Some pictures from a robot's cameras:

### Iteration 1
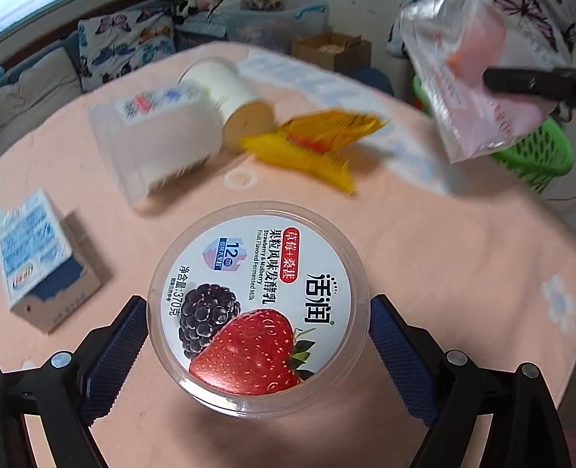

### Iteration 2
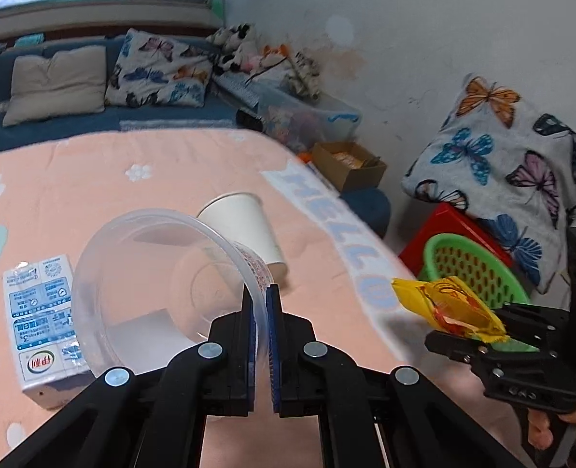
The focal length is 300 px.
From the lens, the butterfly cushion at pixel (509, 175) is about 0.643 meters away.
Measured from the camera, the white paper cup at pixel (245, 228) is 0.262 meters away.
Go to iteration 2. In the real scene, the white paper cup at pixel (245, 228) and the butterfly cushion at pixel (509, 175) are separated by 0.771 meters, point to point.
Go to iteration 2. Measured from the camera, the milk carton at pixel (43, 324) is 0.143 meters away.
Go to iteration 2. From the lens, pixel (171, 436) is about 0.045 meters away.
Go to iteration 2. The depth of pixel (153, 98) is 1.368 meters.
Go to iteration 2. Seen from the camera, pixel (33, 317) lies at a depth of 0.143 meters.
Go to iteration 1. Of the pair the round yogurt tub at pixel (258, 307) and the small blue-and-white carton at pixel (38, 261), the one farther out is the small blue-and-white carton.
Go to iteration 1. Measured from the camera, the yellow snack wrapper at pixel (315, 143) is 0.200 meters away.
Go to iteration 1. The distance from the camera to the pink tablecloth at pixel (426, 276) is 0.177 meters.
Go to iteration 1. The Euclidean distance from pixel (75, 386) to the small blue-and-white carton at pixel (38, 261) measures 0.142 meters.
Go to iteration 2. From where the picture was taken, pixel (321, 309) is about 0.287 meters away.
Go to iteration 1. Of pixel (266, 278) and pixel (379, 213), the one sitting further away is pixel (379, 213).
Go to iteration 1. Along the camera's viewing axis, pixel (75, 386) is 0.057 meters out.
